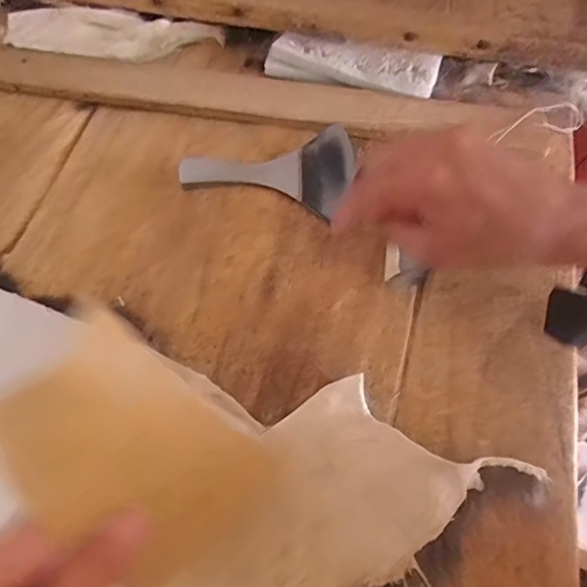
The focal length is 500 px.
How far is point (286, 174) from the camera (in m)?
0.398
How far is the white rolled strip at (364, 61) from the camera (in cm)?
44.9
